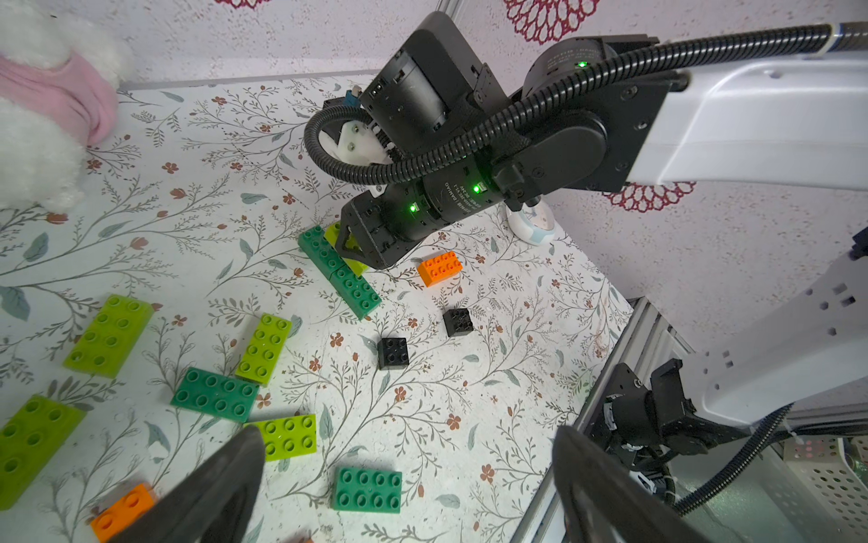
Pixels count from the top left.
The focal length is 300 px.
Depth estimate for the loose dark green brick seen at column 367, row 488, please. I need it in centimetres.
29.1 cm
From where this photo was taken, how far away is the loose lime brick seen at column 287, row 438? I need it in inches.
11.2 in
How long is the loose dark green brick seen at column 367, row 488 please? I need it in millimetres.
68 mm
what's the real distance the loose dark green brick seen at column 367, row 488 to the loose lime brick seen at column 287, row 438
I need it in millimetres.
89 mm
